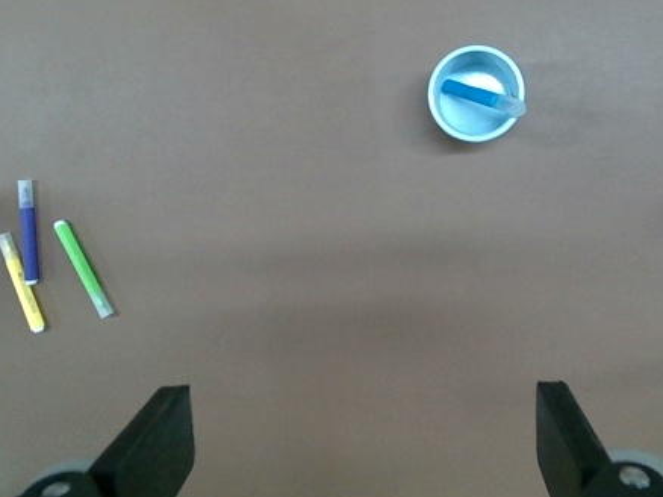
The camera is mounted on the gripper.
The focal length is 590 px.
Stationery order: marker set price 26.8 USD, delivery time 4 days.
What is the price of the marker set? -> 26.8 USD
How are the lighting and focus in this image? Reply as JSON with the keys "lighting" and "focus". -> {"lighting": "soft and somewhat dim, with faint shadows", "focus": "mostly clear"}
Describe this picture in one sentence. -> Seen from above, a plain brownish-grey surface holds a few coloured markers at the left and a small light blue bowl with another marker in it at the upper right, with dark gripper fingers at the bottom edge.
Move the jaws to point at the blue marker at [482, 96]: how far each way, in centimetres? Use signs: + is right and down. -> (+9.3, -9.6)
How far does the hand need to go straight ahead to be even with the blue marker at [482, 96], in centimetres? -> 42.8
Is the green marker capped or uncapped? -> It looks capped.
